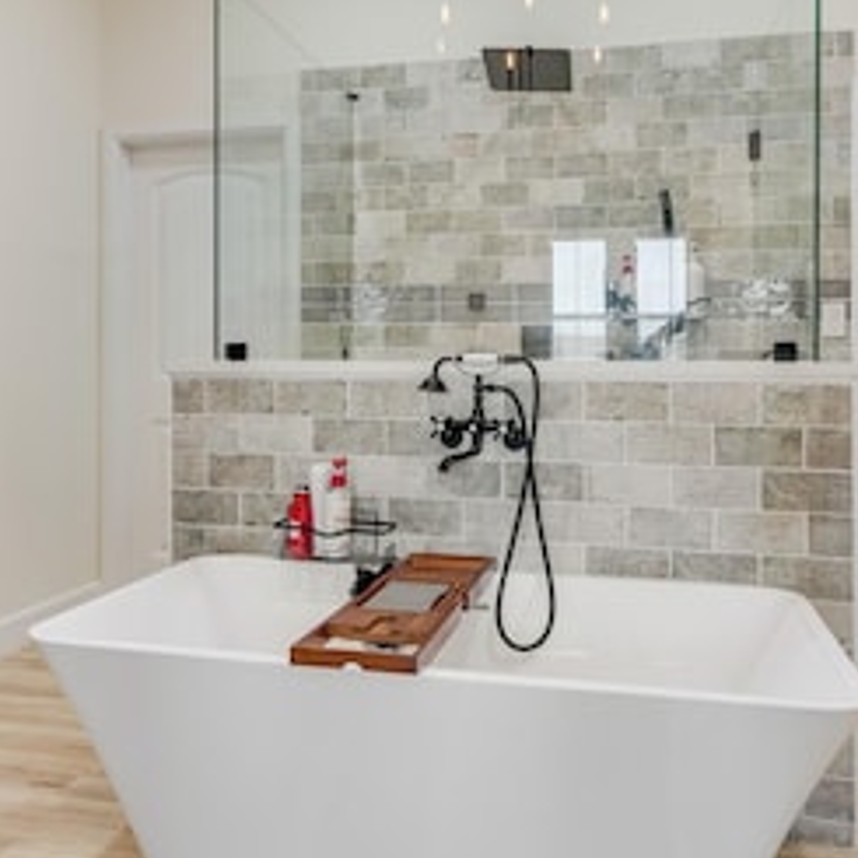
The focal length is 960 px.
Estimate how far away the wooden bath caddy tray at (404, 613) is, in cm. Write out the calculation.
Edges: (291, 662), (492, 562)
Actual size ≈ 41.5 cm
Apparent size = √((492 - 291)² + (662 - 562)²) = 225 px
Depth = focal length · actual size / apparent size = 960 · 41.5 / 225 = 177.1 cm
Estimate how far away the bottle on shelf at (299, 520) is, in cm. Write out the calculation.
Edges: (300, 488), (299, 559)
Actual size ≈ 17.0 cm
Apparent size = √((300 - 299)² + (559 - 488)²) = 71 px
Depth = focal length · actual size / apparent size = 960 · 17.0 / 71 = 229.9 cm
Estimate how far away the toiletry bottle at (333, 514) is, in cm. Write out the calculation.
Edges: (330, 458), (335, 558)
Actual size ≈ 24.1 cm
Apparent size = √((335 - 330)² + (558 - 458)²) = 100 px
Depth = focal length · actual size / apparent size = 960 · 24.1 / 100 = 231.4 cm
